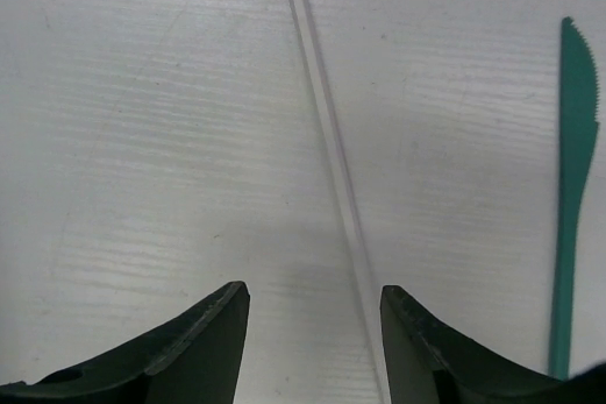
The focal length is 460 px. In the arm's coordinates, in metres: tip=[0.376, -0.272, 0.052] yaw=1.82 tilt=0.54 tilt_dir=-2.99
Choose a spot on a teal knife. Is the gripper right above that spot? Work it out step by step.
Teal knife: at (579, 85)
Going straight down, the gripper lands at: (311, 256)
Error right in the image ≈ 0.094 m
Error up in the image ≈ 0.065 m
Image right, in the arm's axes = (cos(yaw), sin(yaw)) = (cos(1.82), sin(1.82)) = (-0.247, 0.969)
Image up, in the arm's axes = (-sin(yaw), cos(yaw)) = (-0.969, -0.247)
Move = error right · image right + error up · image up = 0.094 · (-0.247, 0.969) + 0.065 · (-0.969, -0.247) = (-0.086, 0.075) m
New position = tip + move = (0.376, -0.272) + (-0.086, 0.075) = (0.290, -0.197) m
Distance to move = √((-0.086)² + 0.075²) = 0.114 m
Lined up (within 0.02 m)? 0.114 ≥ 0.02, so no
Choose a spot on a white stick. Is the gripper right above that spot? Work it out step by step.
White stick: at (330, 146)
Going straight down, the gripper lands at: (311, 256)
Error right in the image ≈ 0.007 m
Error up in the image ≈ 0.043 m
Image right, in the arm's axes = (cos(yaw), sin(yaw)) = (cos(1.82), sin(1.82)) = (-0.247, 0.969)
Image up, in the arm's axes = (-sin(yaw), cos(yaw)) = (-0.969, -0.247)
Move = error right · image right + error up · image up = 0.007 · (-0.247, 0.969) + 0.043 · (-0.969, -0.247) = (-0.043, -0.004) m
New position = tip + move = (0.376, -0.272) + (-0.043, -0.004) = (0.333, -0.276) m
Distance to move = √((-0.043)² + (-0.004)²) = 0.043 m
Lined up (within 0.02 m)? 0.043 ≥ 0.02, so no
